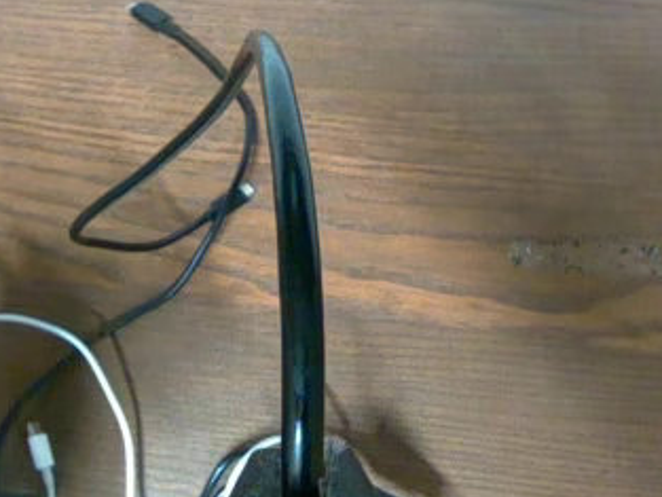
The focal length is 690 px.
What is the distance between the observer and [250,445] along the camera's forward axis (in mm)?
338

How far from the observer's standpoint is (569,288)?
0.360 metres

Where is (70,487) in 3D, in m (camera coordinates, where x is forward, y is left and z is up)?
(0.332, 0.131, -0.120)

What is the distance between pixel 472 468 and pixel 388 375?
2.36 inches

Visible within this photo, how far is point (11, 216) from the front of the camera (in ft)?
1.221

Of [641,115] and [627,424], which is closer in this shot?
[627,424]

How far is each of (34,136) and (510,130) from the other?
269 millimetres

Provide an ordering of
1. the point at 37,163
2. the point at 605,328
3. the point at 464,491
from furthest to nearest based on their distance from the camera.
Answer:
the point at 37,163, the point at 605,328, the point at 464,491

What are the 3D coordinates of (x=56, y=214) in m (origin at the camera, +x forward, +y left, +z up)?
(0.373, 0.153, 0.019)

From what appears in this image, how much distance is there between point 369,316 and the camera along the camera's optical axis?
0.356 metres

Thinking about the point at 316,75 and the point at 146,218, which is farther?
the point at 316,75

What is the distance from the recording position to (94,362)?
348mm

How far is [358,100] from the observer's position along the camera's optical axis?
392 mm

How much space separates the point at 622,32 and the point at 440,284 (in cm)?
18.3

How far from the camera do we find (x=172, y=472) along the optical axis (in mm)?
334

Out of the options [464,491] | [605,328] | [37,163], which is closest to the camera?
[464,491]

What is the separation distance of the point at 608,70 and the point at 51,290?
33.0 cm

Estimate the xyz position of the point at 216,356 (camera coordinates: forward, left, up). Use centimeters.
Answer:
(35.0, 5.9, -5.6)

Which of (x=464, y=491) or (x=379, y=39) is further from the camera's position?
(x=379, y=39)

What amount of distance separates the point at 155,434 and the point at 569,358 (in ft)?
0.695

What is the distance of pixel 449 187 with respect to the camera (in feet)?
1.235

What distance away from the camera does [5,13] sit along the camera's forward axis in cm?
41.0

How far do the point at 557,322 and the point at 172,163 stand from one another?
0.222 metres
